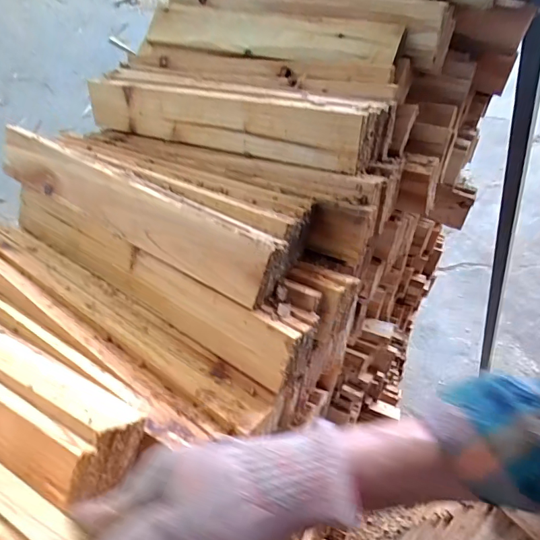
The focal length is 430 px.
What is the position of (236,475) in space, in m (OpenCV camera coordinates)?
(-0.017, 0.103, 0.212)

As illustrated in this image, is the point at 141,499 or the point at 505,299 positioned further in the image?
the point at 505,299

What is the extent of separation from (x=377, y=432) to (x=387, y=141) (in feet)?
1.461

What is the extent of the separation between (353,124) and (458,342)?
210.7 centimetres

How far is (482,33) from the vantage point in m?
0.721

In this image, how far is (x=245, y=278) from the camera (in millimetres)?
468

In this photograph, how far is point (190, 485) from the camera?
0.212 meters

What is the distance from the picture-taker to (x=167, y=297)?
53.4 centimetres

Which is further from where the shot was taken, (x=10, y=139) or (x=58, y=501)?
(x=10, y=139)

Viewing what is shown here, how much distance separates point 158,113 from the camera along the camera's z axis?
674 millimetres

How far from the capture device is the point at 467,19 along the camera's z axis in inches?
27.26

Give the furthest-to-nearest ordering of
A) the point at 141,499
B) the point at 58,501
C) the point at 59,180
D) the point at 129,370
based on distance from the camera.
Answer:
the point at 59,180 > the point at 129,370 > the point at 58,501 > the point at 141,499

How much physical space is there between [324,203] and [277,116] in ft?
0.445

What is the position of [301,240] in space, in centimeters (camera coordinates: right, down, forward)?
(3.9, -3.6, 52.4)

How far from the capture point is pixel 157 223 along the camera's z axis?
518mm

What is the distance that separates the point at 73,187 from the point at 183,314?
238 millimetres

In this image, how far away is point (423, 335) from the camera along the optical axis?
2.348 metres

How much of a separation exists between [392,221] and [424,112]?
185mm

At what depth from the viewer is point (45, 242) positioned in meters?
0.652

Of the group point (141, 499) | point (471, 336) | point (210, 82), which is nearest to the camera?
point (141, 499)

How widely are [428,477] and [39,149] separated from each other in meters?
0.627

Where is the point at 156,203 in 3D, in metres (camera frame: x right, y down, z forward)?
(-0.137, -0.080, 0.518)
